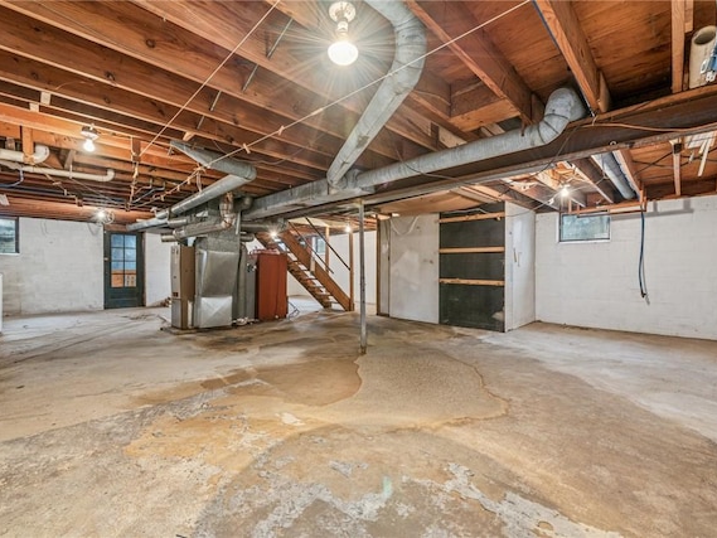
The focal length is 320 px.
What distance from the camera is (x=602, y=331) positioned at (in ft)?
16.9

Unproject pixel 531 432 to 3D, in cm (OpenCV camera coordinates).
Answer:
(108, 102, 202)

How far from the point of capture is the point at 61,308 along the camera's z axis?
7.27 metres

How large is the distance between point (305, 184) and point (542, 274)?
182 inches

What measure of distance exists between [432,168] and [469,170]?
18.1 inches

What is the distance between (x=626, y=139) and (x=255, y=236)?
615 cm

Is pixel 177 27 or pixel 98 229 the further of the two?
pixel 98 229

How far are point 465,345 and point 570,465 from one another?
8.44 ft

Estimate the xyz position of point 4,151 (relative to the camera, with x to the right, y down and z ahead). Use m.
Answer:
(-3.11, -1.03, 2.84)

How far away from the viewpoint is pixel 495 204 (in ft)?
16.9

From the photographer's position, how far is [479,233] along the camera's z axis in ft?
17.6

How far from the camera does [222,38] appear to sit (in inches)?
61.2

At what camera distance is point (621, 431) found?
204 cm

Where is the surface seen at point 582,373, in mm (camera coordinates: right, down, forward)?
(2177, 1016, 3149)

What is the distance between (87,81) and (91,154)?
1.61 m

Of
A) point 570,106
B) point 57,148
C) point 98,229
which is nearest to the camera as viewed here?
point 570,106

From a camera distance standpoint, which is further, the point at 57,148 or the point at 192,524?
the point at 57,148

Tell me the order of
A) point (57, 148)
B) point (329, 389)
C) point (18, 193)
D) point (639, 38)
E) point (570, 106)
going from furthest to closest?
point (18, 193), point (57, 148), point (329, 389), point (570, 106), point (639, 38)

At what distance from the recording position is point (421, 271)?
6.17 m

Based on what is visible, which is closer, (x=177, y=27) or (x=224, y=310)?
(x=177, y=27)

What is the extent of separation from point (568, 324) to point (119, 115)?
6733 mm

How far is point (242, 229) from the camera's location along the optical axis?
5.92 meters

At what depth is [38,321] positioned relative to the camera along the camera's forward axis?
5959 mm
